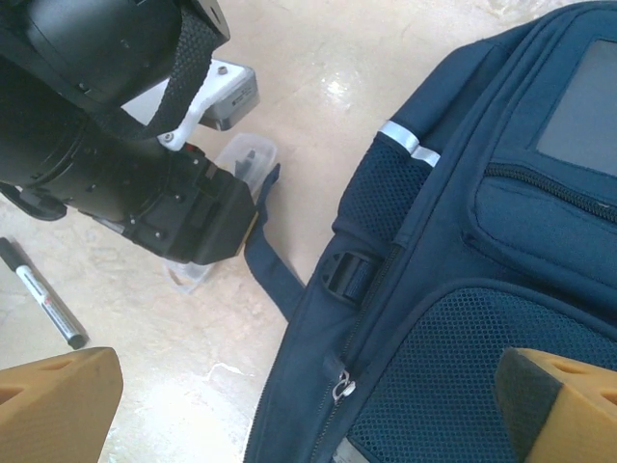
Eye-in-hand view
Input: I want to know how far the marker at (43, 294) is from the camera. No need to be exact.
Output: 318 mm
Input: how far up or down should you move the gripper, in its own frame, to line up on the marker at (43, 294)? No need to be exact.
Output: 120 mm down
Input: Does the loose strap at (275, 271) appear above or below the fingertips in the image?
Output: Above
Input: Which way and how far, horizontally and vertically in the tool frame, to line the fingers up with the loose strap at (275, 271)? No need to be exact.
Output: 26 mm left, 85 mm down
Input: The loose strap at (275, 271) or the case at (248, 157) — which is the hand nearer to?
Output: The loose strap
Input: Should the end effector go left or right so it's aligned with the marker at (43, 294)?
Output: Left
